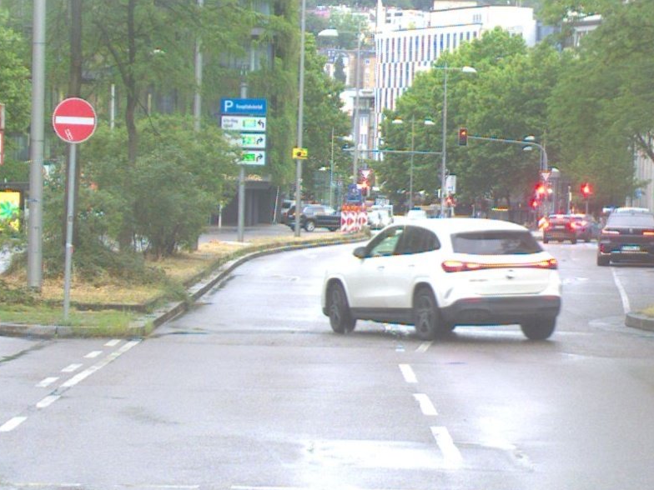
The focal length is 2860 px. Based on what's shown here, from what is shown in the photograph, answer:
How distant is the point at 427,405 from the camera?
2474 cm

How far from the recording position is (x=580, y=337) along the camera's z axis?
37596 mm

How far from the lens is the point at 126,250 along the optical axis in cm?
4903

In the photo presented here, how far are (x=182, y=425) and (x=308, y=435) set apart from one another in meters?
1.44

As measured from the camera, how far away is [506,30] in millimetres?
41837

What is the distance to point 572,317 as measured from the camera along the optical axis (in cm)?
3706

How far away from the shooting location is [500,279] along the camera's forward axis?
120 ft

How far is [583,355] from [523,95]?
28.8 feet

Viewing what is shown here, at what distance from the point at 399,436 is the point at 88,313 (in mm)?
19447

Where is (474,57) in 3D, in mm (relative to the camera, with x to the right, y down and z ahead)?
(2164, -2741, 42007)

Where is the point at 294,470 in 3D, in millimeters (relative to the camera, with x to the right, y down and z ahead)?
(-201, 1414, 18044)

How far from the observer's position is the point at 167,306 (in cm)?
4261

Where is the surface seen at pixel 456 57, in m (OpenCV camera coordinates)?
(1.90, -2.74, 42.05)

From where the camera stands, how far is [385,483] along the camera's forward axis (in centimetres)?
1719

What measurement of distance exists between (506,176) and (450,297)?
197 inches

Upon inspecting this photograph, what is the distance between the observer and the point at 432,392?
26.7m

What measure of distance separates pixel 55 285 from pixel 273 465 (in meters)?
24.6
